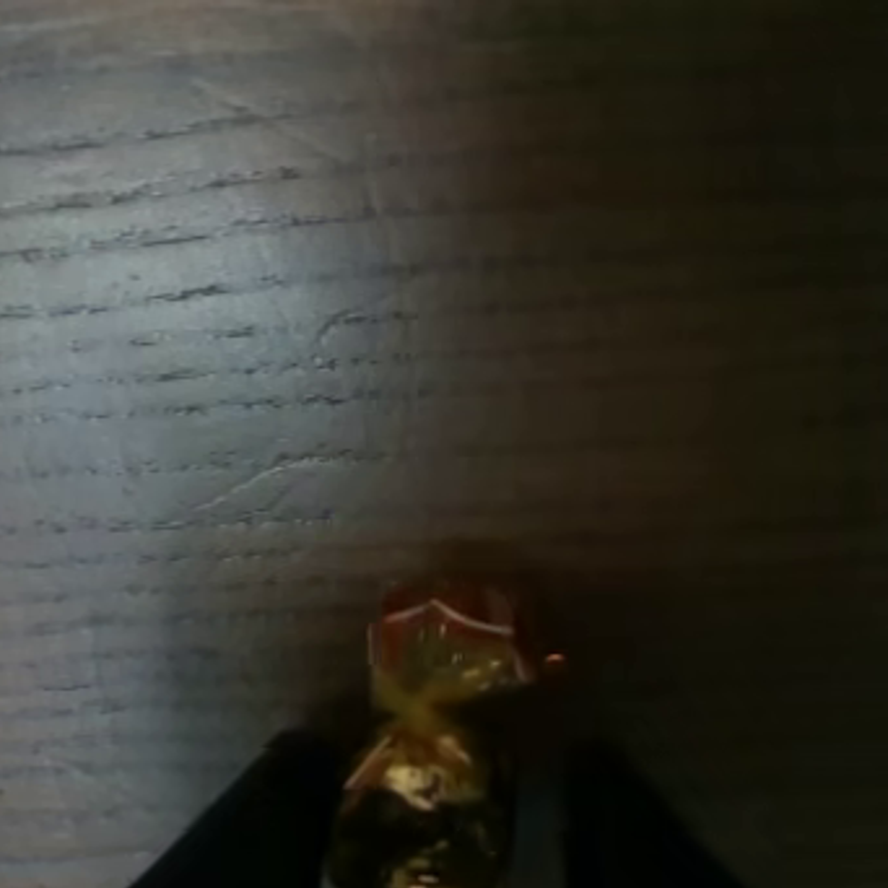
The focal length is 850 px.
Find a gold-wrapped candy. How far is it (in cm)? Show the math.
Position in the image: (421, 832)
Edge pixels: (370, 750), (510, 774)
Span in the image = √((510 − 370)² + (774 − 750)²) = 142 px
Actual span ≈ 1.5 cm
Depth = focal length × actual span ÷ span in the image = 850 × 1.5 ÷ 142 = 9.0 cm
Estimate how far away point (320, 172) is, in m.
0.08
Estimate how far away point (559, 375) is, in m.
0.09
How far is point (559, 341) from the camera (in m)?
0.09
